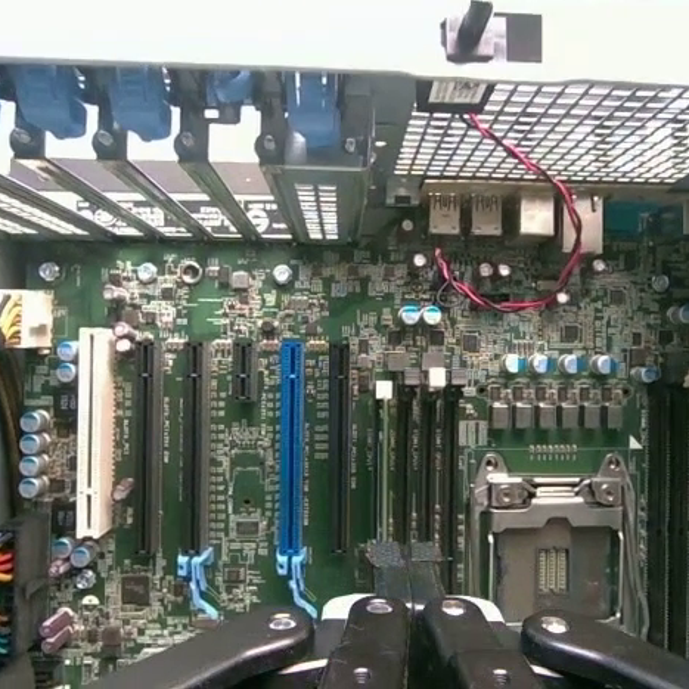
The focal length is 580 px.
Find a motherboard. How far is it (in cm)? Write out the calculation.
Location: (255, 416)
Edge pixels: (26, 465), (647, 420)
Span in the image = sqrt((647 - 26)^2 + (465 - 420)^2) = 623 px
Real span ≈ 27.5 cm
Distance = focal length * real span / span in the image = 580 * 27.5 / 623 = 25.6 cm
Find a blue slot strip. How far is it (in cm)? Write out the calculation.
Location: (49, 104)
Edge pixels: (19, 107), (79, 92)
Span in the image = sqrt((79 - 19)^2 + (107 - 92)^2) = 62 px
Real span ≈ 1.4 cm
Distance = focal length * real span / span in the image = 580 * 1.4 / 62 = 13.1 cm
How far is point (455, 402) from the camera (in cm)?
25.5
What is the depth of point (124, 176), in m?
0.16
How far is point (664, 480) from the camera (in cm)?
26.5
